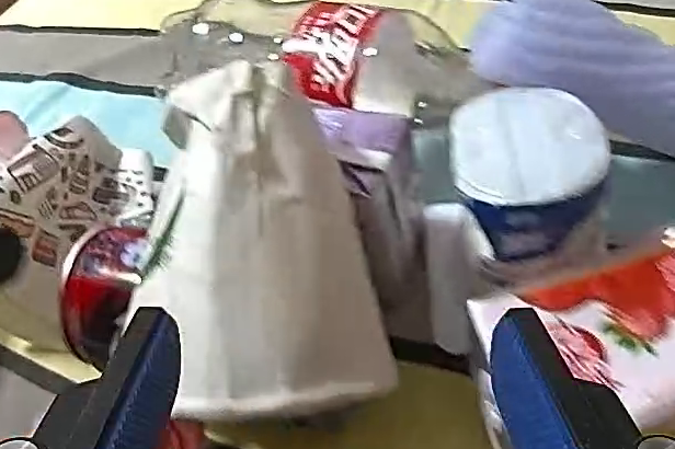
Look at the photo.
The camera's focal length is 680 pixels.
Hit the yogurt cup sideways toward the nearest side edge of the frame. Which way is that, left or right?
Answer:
Right
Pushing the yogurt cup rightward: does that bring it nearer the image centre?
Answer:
No
